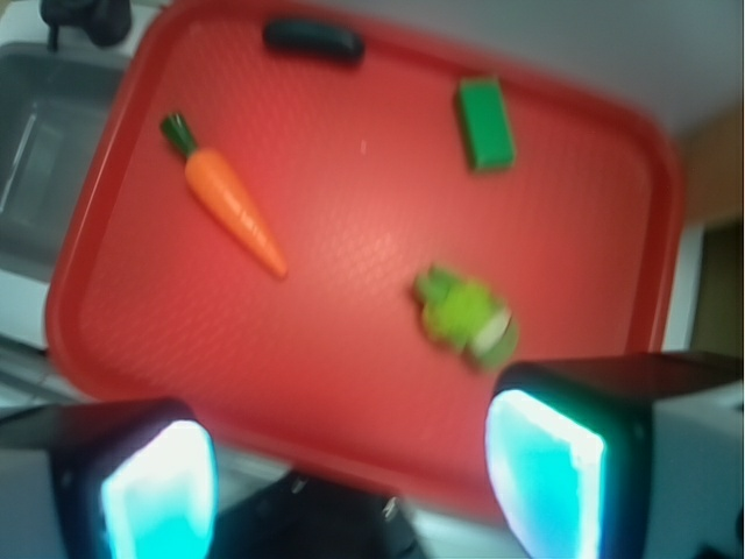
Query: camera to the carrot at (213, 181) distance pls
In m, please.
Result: 0.237 metres, roughly.
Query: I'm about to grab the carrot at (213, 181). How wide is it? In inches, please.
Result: My estimate is 1.1 inches.
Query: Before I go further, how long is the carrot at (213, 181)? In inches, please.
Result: I'd guess 4.9 inches.
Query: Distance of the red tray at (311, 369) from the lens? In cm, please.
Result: Somewhere near 24.8 centimetres.
